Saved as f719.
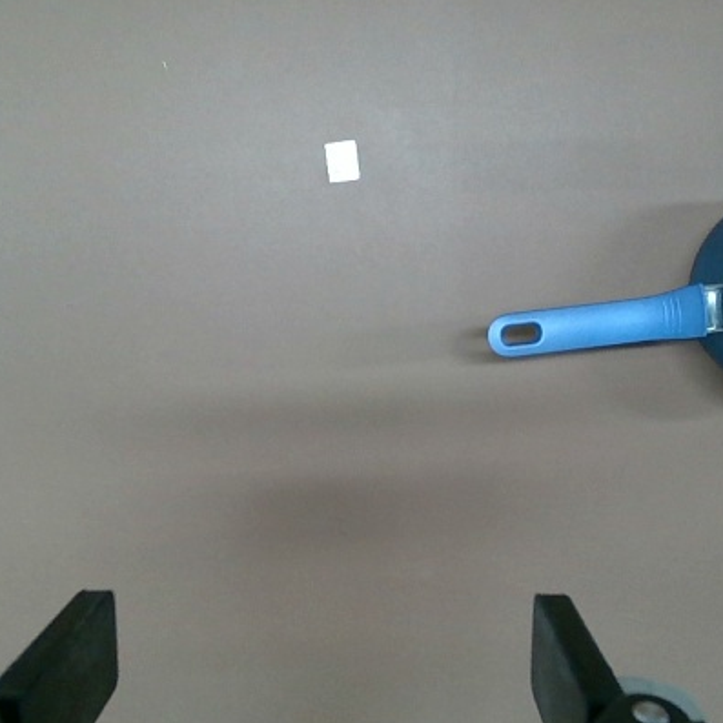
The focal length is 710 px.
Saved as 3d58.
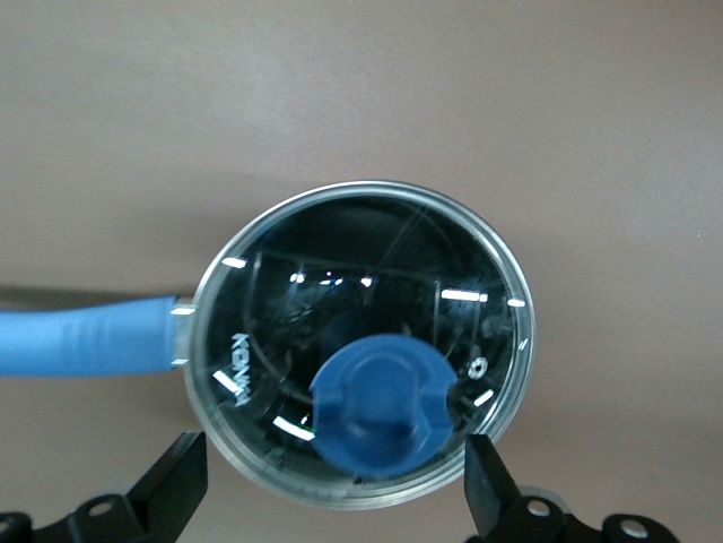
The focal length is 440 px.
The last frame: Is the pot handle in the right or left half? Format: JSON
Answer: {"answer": "left"}
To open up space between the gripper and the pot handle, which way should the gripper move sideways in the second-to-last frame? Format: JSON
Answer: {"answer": "left"}
